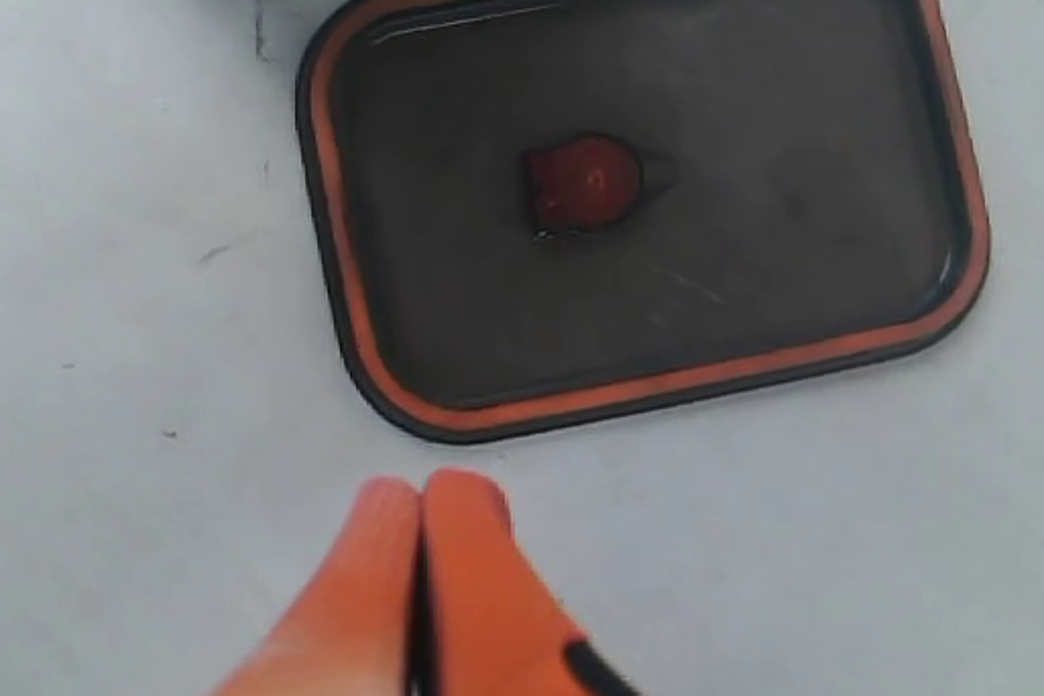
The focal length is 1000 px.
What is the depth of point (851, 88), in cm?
35.0
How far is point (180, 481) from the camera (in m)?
0.33
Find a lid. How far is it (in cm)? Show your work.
Pixel: (760, 82)
Edge pixels: (315, 238), (964, 108)
Size in pixels = √((964 - 315)² + (238 - 108)²) = 662 px
Real size ≈ 22.7 cm
Depth = focal length × real size / size in pixels = 1000 × 22.7 / 662 = 34.3 cm
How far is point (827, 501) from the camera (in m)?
0.34
